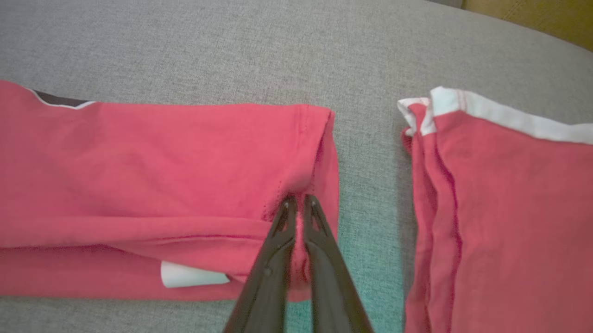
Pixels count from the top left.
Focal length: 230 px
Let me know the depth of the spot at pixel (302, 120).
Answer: 0.123 m
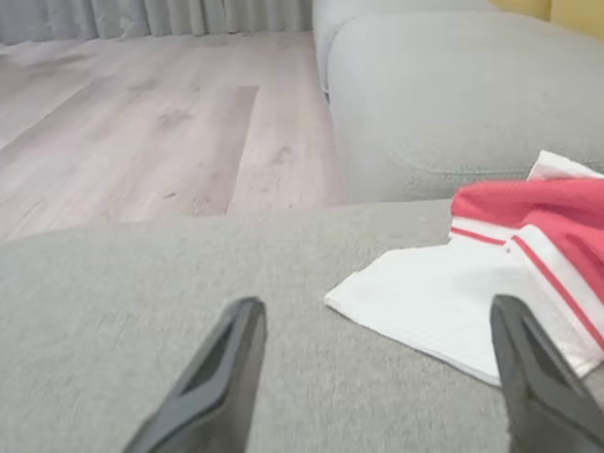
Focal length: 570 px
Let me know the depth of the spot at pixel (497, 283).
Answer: 0.281 m
